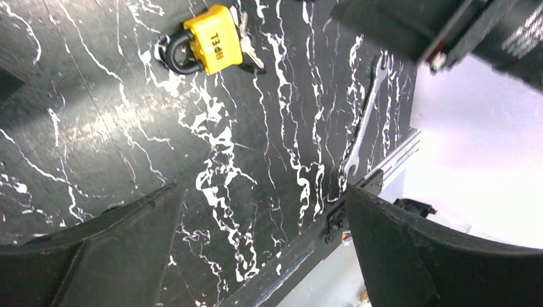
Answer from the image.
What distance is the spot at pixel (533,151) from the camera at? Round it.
approx. 56 centimetres
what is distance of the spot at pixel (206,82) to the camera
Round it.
approx. 26 centimetres
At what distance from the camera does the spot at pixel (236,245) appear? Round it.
approx. 38 centimetres
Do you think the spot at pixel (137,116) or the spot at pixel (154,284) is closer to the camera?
the spot at pixel (154,284)
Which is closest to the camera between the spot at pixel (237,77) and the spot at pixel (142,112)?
the spot at pixel (142,112)
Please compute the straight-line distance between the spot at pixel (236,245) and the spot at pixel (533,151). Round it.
approx. 63 centimetres
